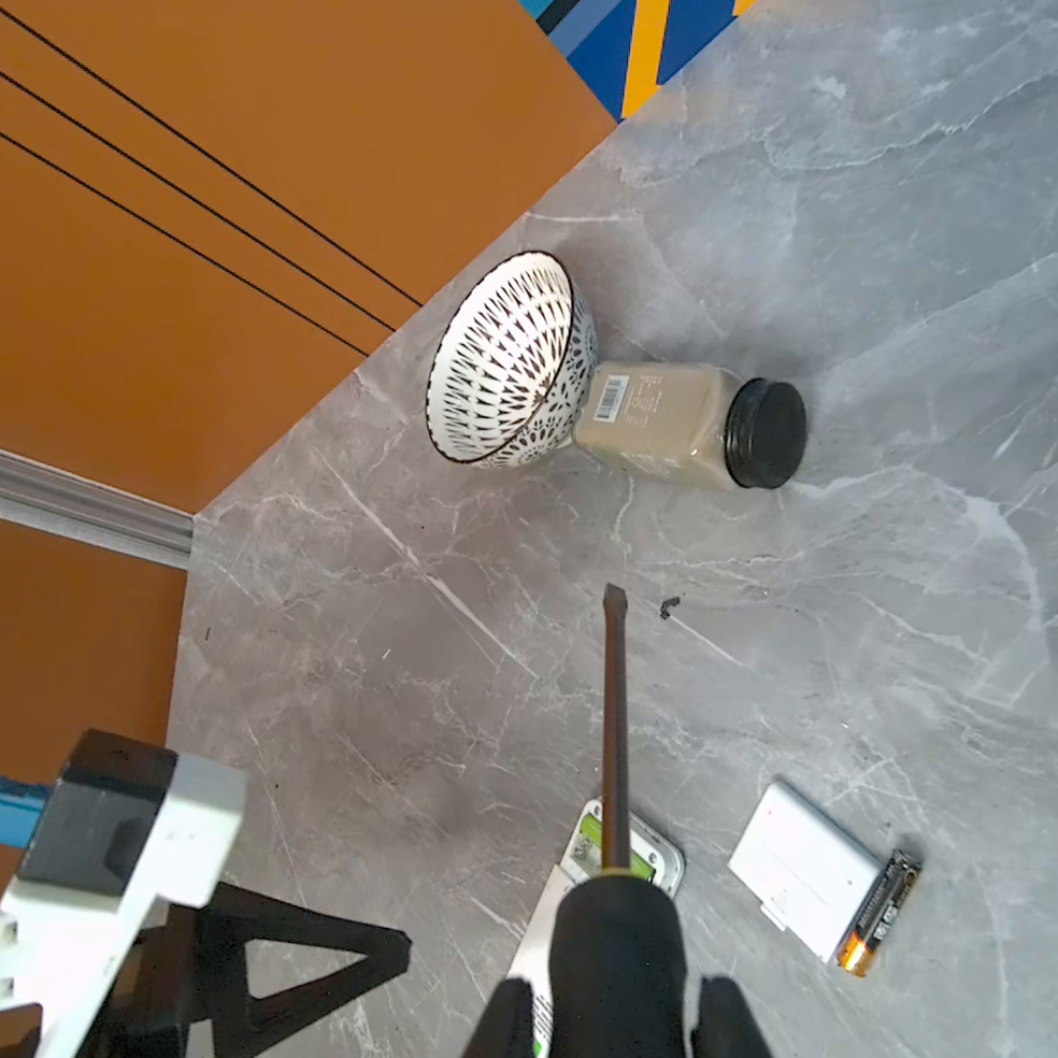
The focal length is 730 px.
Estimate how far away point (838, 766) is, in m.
0.278
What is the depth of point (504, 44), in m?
0.421
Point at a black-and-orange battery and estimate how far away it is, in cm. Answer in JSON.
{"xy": [900, 874], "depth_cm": 24.6}
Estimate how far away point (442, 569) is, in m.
0.475
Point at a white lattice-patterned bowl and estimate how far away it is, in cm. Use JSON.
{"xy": [513, 368], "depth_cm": 43.6}
